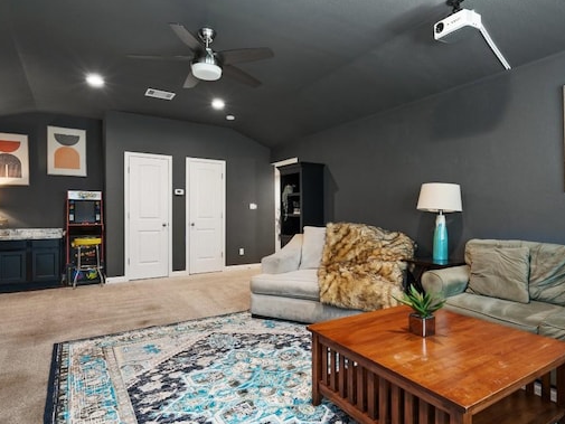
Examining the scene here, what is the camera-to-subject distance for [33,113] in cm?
555

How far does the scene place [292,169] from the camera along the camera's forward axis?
217 inches

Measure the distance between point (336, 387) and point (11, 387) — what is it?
2.11 meters

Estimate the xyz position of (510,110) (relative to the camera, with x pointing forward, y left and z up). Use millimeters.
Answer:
(3073, -2147, 955)

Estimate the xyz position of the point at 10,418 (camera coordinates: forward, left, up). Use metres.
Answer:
(1.90, 1.50, -1.15)

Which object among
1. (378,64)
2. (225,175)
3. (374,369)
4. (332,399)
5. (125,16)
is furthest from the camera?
(225,175)

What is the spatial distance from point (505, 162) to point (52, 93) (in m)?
5.58

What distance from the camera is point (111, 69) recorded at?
390 cm

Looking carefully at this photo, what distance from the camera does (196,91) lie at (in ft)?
15.1

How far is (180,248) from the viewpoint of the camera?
6118 millimetres

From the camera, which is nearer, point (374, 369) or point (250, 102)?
point (374, 369)

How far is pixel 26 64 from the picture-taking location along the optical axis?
3.75 metres

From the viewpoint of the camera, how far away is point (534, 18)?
2.44 metres

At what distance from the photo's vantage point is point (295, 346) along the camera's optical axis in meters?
2.77

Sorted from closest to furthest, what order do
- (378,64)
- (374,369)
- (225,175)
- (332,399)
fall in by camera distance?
(374,369) → (332,399) → (378,64) → (225,175)

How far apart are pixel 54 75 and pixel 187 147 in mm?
2380

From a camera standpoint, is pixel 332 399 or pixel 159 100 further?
pixel 159 100

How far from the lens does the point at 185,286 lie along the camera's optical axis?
5.15 meters

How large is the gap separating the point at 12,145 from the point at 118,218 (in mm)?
1894

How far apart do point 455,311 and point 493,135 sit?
1804 mm

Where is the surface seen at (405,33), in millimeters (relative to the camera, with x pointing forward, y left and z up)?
(2861, -1064, 1540)

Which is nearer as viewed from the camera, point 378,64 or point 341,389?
point 341,389

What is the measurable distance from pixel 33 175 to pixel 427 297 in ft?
20.4
